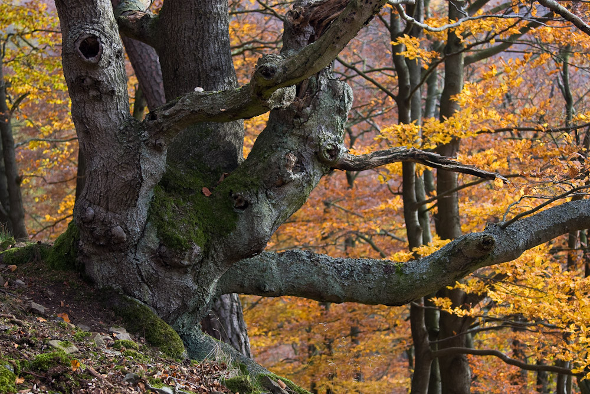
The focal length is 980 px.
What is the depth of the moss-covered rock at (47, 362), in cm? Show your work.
Edges: (30, 366), (68, 357)
Real size ≈ 20.8 cm
Apparent size = √((68 − 30)² + (366 − 357)²) = 39 px
Depth = focal length × real size ÷ apparent size = 980 × 20.8 ÷ 39 = 522.7 cm
